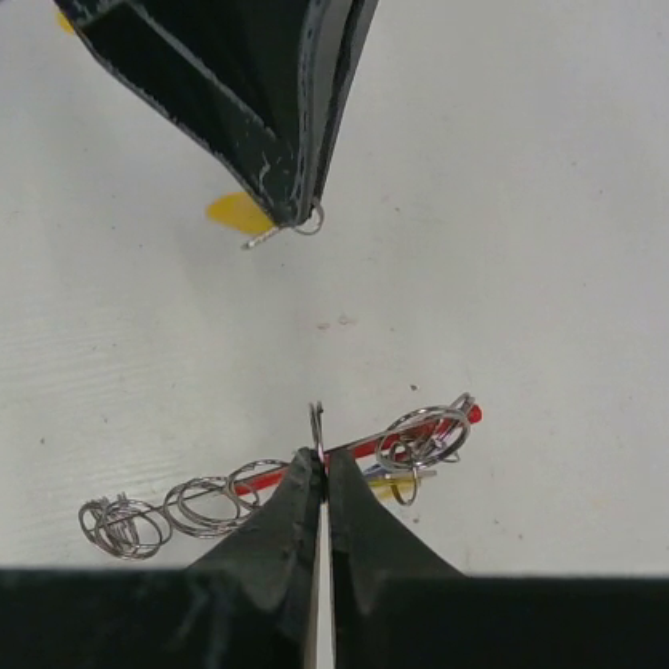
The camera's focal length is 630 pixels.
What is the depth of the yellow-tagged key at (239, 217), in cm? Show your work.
Real span ~ 2.7 cm
Edges: (221, 199), (256, 234)
Apparent span = sqrt((256 - 221)**2 + (234 - 199)**2) = 49 px
Depth = focal length * real span / apparent span = 630 * 2.7 / 49 = 34.7 cm
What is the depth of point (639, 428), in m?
0.384
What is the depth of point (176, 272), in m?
0.326
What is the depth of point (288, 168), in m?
0.172
